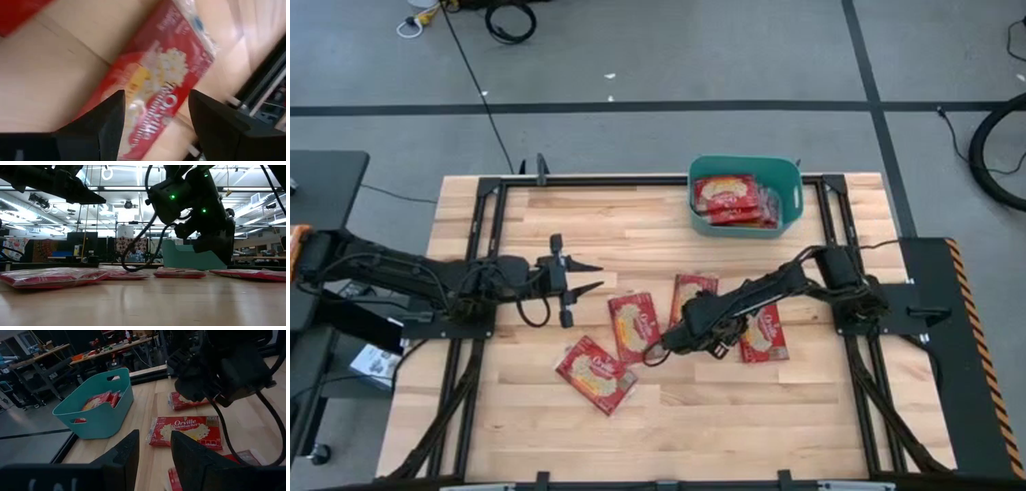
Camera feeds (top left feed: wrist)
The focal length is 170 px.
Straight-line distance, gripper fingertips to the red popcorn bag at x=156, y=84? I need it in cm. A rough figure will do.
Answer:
4
